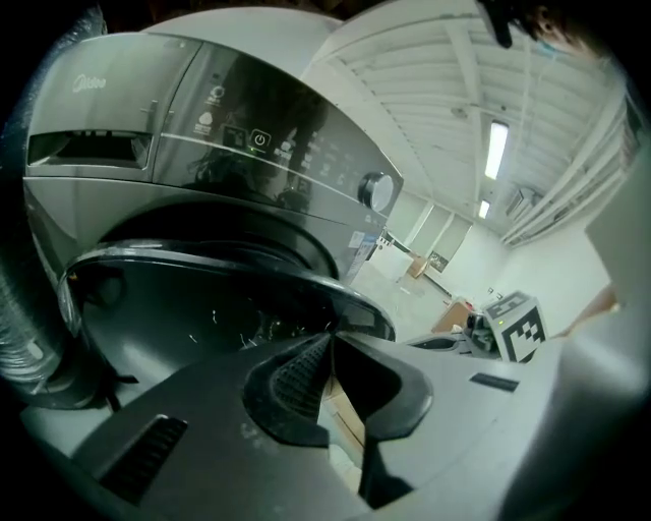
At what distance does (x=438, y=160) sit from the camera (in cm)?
260.4

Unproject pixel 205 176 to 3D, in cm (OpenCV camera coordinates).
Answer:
(-10.6, -7.0, 10.3)

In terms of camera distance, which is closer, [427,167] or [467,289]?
[427,167]

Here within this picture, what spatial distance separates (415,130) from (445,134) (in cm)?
59.9

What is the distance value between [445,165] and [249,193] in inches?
164.01

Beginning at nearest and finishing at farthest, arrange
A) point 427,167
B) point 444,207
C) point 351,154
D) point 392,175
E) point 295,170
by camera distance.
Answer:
point 295,170 < point 351,154 < point 392,175 < point 427,167 < point 444,207

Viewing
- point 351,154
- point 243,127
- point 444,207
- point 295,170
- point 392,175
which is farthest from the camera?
point 444,207

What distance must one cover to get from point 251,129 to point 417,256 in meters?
4.821

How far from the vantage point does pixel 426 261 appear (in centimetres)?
407.1

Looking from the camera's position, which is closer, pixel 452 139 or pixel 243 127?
pixel 243 127

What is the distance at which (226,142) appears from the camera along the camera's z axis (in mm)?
98

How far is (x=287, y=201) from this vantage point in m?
0.164

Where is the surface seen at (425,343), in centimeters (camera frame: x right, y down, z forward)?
(14.8, 13.0, 19.3)

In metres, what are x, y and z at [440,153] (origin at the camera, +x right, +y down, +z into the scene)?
(2.279, -2.126, 2.328)

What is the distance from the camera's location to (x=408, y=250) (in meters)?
4.898

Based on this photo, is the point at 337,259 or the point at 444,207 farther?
the point at 444,207

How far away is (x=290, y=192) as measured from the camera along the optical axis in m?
0.160

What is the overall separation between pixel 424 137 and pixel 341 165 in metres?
3.499

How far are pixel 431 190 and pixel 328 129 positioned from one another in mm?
5806

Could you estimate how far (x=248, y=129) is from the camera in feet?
0.332

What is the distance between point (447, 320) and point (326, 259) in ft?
9.100

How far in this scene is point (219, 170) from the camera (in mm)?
107

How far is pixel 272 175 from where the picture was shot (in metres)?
0.138
